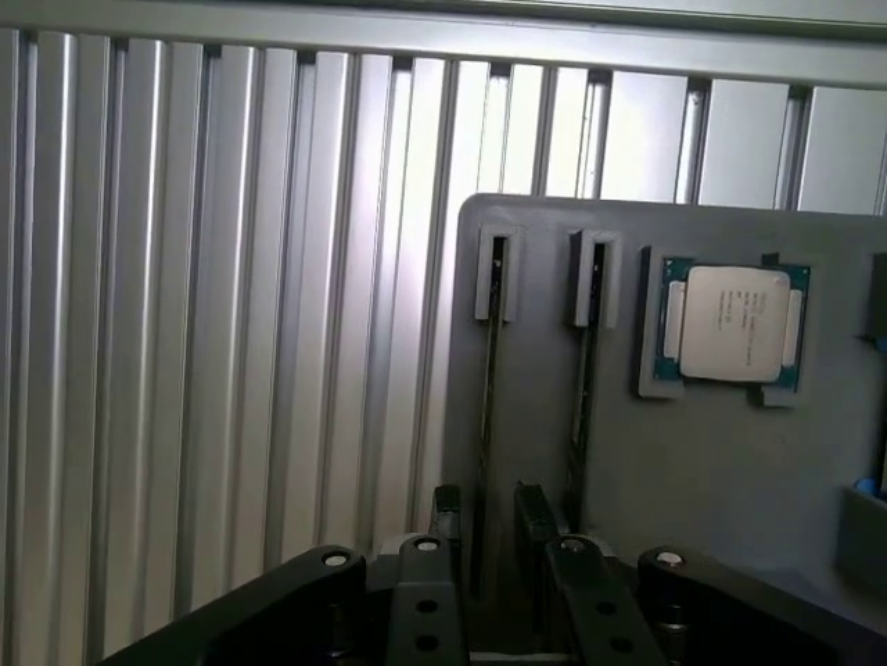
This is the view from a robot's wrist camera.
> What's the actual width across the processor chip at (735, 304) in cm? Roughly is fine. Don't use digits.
Four centimetres.
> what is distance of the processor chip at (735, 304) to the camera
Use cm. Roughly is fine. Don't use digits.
Twenty centimetres.
